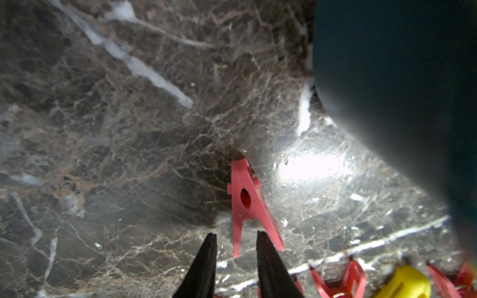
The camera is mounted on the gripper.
the red clothespin at (355,276) above/below tool axis (wrist cam)	3.3 cm down
the red clothespin at (355,276) lateral side	Right
